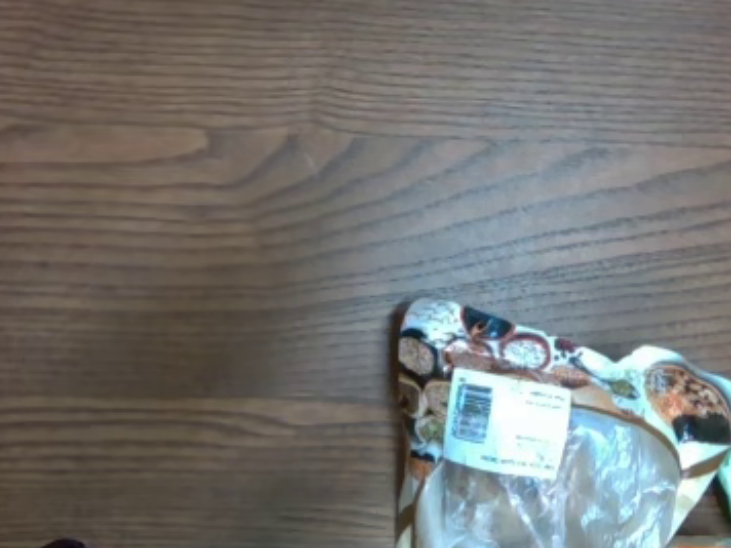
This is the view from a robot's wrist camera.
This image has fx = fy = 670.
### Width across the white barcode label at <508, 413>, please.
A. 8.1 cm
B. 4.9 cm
B.

